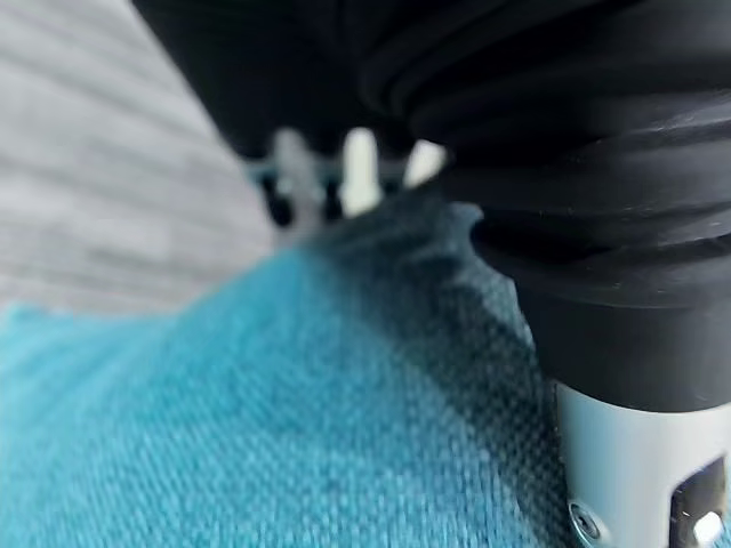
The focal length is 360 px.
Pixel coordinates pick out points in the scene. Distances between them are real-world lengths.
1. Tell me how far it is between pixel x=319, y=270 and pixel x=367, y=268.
1.4 cm
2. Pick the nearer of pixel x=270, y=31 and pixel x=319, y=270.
pixel x=270, y=31
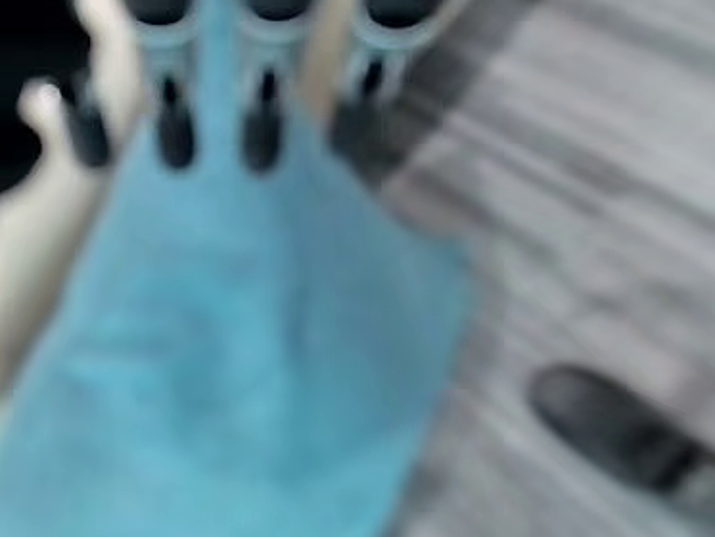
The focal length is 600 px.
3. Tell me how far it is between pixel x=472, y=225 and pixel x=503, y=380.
14.9 cm
